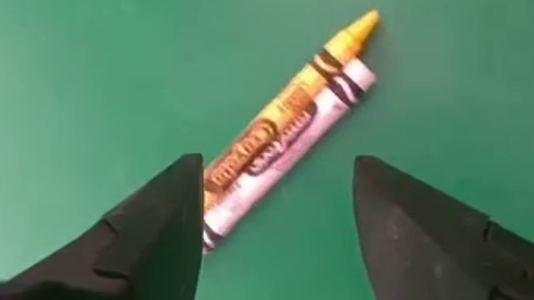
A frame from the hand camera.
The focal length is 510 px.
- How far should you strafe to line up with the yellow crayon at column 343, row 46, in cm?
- Right 2.1 centimetres.
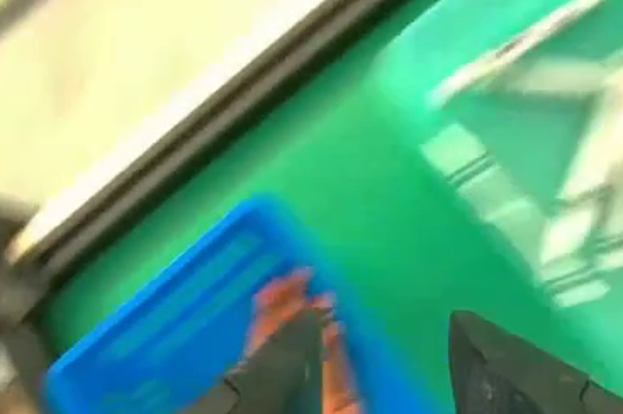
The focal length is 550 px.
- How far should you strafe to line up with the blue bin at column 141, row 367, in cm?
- Left 9.9 centimetres.
